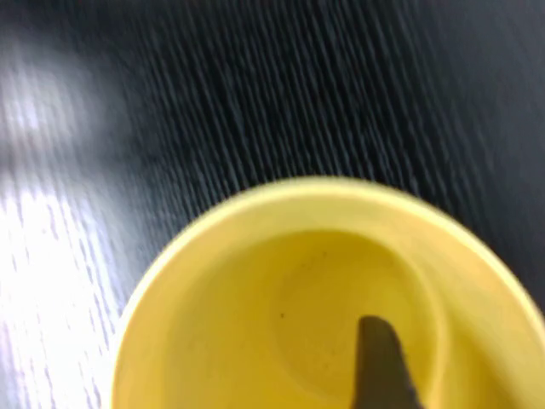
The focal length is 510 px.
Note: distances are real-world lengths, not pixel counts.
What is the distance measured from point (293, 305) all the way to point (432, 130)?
0.074 metres

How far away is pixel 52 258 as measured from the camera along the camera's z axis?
19.8 cm

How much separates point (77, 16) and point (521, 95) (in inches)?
6.45

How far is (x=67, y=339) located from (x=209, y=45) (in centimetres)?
12.1

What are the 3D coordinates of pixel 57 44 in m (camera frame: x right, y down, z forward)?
(-0.081, -0.065, 0.203)

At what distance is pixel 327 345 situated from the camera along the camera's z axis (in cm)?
16.9

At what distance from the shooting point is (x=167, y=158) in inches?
7.49

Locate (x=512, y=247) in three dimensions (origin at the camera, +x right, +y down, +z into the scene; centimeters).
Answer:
(7.8, 1.2, 16.3)

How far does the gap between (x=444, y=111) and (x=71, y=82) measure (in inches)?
5.44

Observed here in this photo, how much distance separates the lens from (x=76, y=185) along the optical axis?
0.648 ft

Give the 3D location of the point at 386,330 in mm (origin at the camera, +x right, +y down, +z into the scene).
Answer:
(25, 24, 106)

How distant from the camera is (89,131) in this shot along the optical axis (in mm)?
198

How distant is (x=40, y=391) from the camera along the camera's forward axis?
19.5 centimetres

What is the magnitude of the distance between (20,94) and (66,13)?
0.120 feet

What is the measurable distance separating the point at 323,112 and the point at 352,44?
0.025m

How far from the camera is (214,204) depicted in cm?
18.5

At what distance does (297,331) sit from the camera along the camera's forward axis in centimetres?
17.1

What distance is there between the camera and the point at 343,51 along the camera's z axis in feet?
0.588
